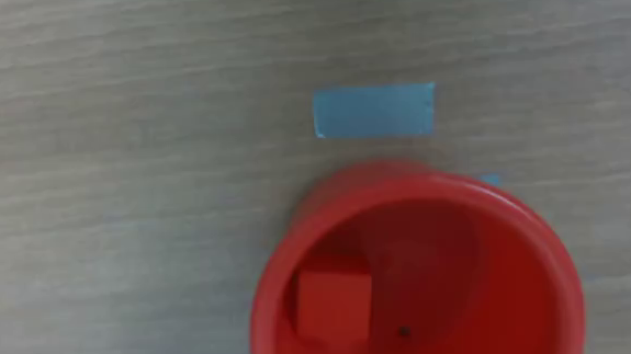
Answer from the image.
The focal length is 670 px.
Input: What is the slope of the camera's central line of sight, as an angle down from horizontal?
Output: 78°
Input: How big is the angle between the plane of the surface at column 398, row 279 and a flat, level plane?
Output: 1°
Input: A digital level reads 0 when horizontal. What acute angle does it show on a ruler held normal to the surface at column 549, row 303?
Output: 4°
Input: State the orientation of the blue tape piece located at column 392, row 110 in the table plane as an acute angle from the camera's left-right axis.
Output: 2°
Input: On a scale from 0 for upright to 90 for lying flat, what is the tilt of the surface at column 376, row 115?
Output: 90°
